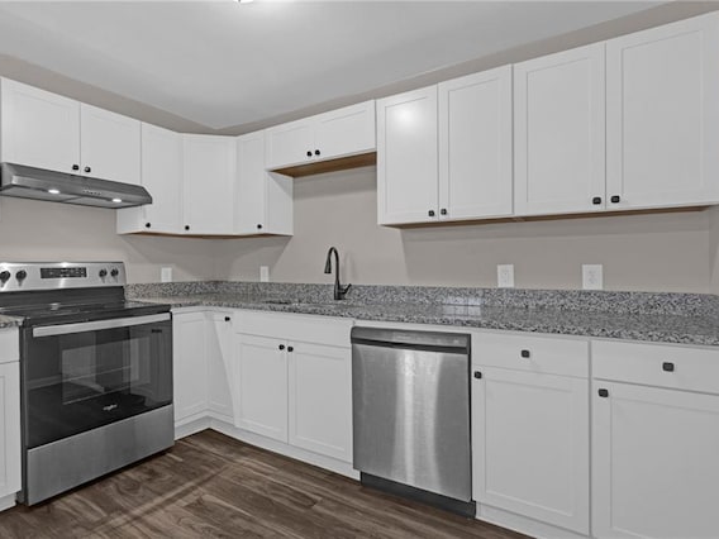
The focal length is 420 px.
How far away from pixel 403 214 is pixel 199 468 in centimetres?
197

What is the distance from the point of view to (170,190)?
126 inches

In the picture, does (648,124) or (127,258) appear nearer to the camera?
(648,124)

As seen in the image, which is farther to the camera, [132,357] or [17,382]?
[132,357]

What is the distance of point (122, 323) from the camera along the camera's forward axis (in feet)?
7.94

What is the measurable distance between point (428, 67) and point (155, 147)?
6.77 ft

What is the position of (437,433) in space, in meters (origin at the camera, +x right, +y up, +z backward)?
(0.38, -0.80, -2.06)

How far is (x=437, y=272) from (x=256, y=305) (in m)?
1.22

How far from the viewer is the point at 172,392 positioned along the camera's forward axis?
274cm

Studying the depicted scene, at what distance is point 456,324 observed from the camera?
201 centimetres

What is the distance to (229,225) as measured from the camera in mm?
3390

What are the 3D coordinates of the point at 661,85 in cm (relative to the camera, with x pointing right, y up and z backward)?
(134, 82, -190)

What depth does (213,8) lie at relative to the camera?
2.09 metres

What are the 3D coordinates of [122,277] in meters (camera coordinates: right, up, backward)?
(-1.79, -0.06, -3.08)

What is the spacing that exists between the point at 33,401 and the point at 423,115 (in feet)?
8.44

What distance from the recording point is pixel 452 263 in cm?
275

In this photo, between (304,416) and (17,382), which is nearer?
(17,382)

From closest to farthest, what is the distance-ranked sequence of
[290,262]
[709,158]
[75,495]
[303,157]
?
1. [709,158]
2. [75,495]
3. [303,157]
4. [290,262]

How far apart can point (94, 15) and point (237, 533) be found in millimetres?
2666

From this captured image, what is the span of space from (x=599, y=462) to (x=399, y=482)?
95 centimetres

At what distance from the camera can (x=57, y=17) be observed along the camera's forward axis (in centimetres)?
213

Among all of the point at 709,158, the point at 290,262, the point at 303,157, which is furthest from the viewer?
the point at 290,262

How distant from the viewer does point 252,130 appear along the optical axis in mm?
3747
